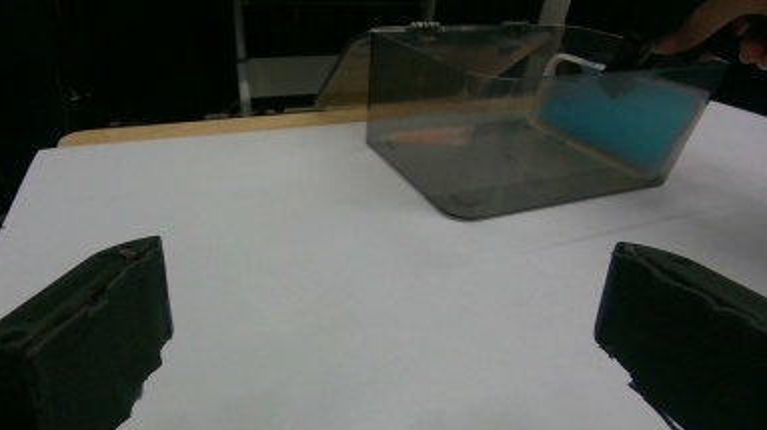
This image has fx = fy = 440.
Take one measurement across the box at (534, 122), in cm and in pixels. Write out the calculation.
Actual span ≈ 25.8 cm
Edge pixels: (369, 122), (697, 122)
Span in the image = 697 − 369 = 328 px
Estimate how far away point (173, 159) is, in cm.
37.1
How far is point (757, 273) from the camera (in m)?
0.27
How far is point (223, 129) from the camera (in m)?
0.47
